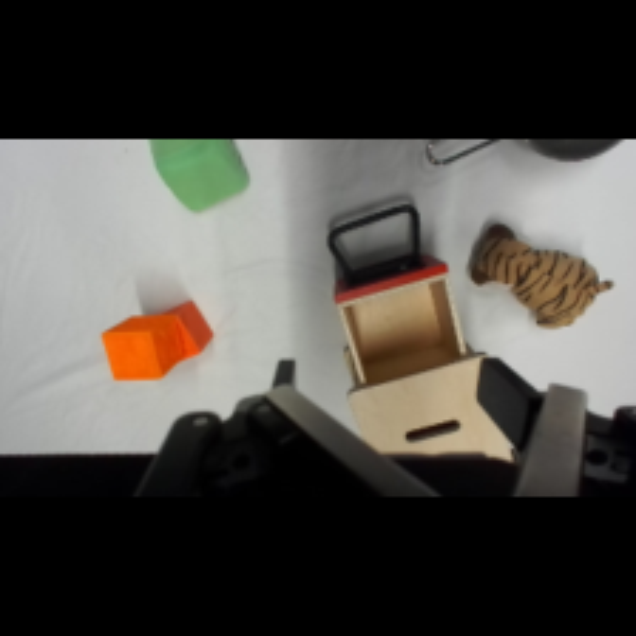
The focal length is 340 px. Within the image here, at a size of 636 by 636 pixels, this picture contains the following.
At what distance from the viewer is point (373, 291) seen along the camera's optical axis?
35.7 centimetres

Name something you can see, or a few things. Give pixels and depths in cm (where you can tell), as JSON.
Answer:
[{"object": "pale wooden box", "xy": [427, 413], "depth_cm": 38.4}, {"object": "tiger", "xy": [538, 273], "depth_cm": 37.1}, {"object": "drawer", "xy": [396, 330], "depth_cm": 45.8}, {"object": "dark wire handle", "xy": [376, 242]}, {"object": "green block", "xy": [200, 171], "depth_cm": 35.7}, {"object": "orange block", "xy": [157, 342], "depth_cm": 37.8}]

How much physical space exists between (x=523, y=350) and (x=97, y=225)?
0.58 metres

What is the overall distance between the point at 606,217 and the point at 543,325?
14.3 cm

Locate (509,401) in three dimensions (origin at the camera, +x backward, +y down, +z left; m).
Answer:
(-0.125, 0.029, -0.069)

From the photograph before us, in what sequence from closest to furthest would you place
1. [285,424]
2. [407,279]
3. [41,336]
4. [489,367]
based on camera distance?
[285,424]
[489,367]
[407,279]
[41,336]

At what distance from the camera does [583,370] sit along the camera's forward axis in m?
0.48

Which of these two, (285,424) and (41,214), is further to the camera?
(41,214)

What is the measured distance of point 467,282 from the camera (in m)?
0.44

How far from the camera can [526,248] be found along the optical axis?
1.225 ft

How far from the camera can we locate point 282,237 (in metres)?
0.42

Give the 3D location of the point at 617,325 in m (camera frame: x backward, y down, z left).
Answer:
(-0.455, 0.004, -0.395)

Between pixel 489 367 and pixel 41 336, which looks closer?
pixel 489 367

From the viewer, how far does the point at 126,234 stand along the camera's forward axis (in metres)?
0.43

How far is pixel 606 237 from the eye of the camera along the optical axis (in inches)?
16.23

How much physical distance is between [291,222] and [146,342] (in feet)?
0.70

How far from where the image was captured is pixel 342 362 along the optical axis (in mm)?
487

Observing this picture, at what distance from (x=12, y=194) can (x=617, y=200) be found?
2.338ft
